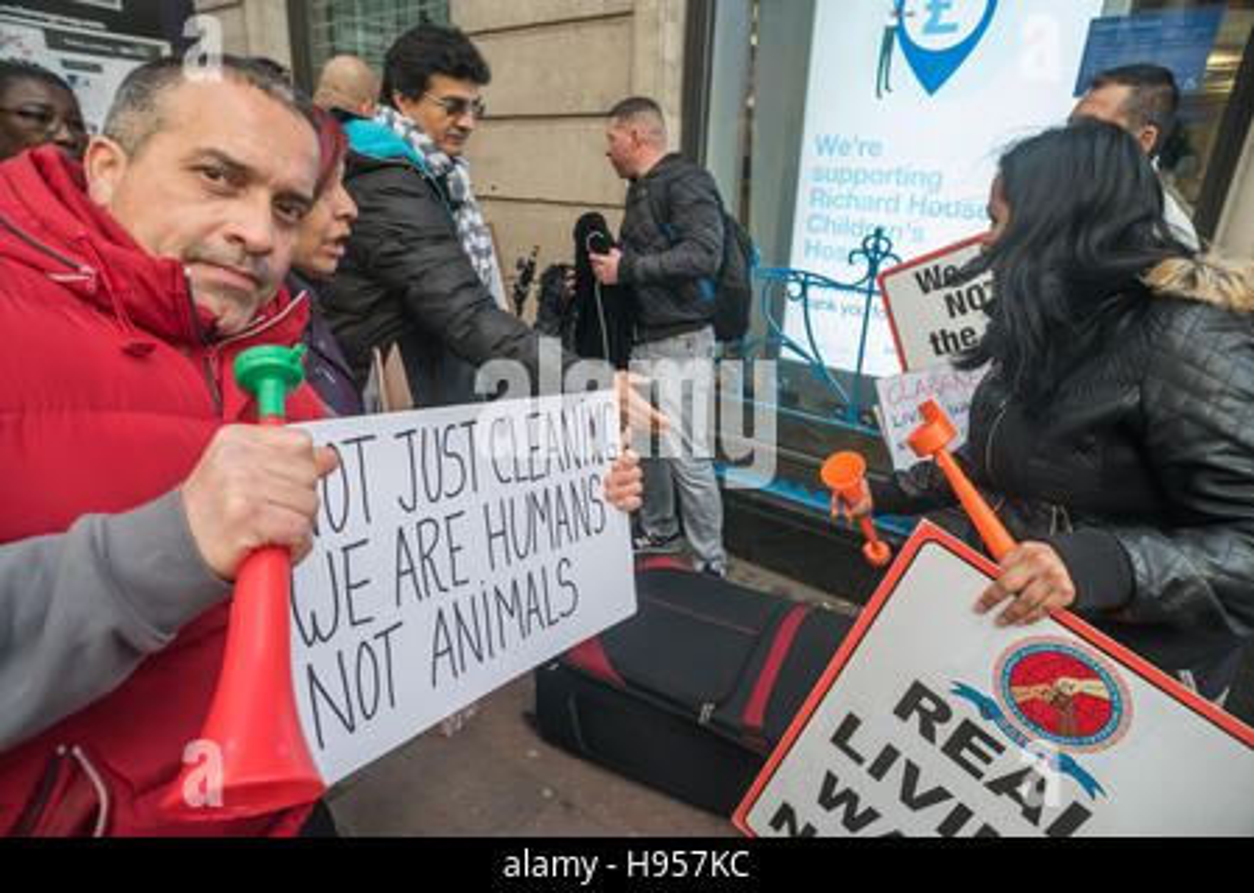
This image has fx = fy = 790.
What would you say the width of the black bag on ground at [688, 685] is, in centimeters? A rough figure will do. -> around 65 cm
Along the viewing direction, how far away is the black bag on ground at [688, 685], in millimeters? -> around 1505 mm
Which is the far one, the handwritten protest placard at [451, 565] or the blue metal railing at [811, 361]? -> the blue metal railing
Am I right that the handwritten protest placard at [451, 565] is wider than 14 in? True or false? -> true
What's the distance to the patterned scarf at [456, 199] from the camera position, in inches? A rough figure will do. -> around 65 in
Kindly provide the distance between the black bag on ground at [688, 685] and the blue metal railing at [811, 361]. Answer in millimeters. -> around 1525 mm
